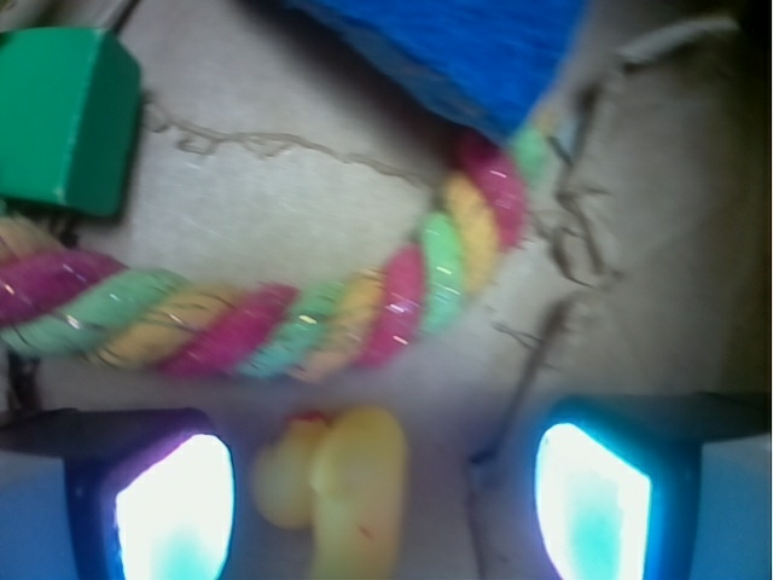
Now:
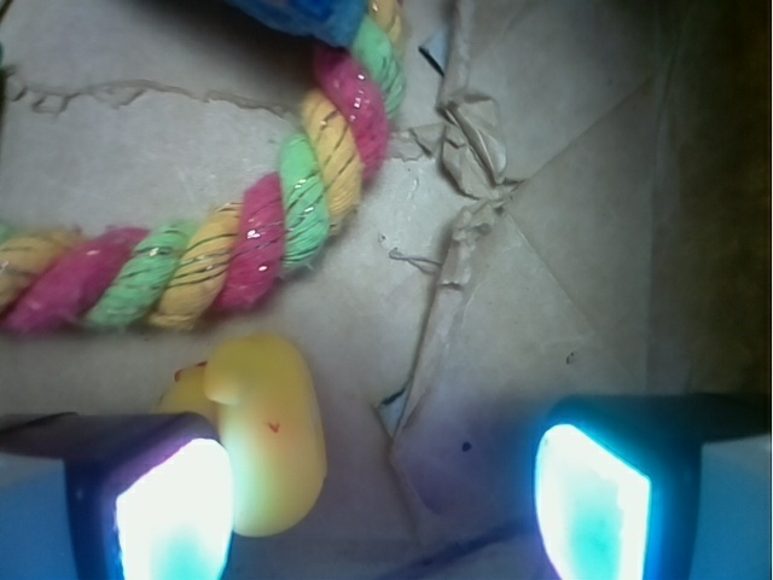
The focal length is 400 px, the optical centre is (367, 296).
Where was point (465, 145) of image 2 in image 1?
[580, 234]
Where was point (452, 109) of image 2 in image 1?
[572, 199]
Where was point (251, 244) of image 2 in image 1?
[393, 317]
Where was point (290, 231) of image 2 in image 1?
[427, 308]
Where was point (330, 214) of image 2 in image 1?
[461, 294]
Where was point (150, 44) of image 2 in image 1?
[299, 98]
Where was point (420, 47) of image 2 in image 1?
[551, 136]
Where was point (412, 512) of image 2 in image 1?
[480, 560]
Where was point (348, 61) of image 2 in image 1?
[503, 156]
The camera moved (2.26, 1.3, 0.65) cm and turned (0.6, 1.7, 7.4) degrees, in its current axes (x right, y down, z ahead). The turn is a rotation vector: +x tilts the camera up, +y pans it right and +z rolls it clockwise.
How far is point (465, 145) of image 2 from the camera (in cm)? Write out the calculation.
Same point in image 1: (580, 234)
Lens distortion: small
With the camera's turn undone = (580, 234) rotated by (-0.6, -1.7, -7.4) degrees = (555, 213)
Disparity in x = 555 - 465 = 90 px
Pixels from centre = 555 - 367 = 188 px
Depth = (focal length · move right - pixels from centre · move ahead) / disparity = (400 · 2.26 - 188 · 0.65) / 90 = (904 - 122.2) / 90 = 781.8 / 90 = 8.7 cm
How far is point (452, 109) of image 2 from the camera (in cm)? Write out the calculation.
Same point in image 1: (572, 199)
Lens distortion: small
With the camera's turn undone = (572, 199) rotated by (-0.6, -1.7, -7.4) degrees = (543, 180)
Disparity in x = 543 - 452 = 91 px
Pixels from centre = 543 - 367 = 176 px
Depth = (focal length · move right - pixels from centre · move ahead) / disparity = (400 · 2.26 - 176 · 0.65) / 91 = (904 - 114.4) / 91 = 789.6 / 91 = 8.7 cm
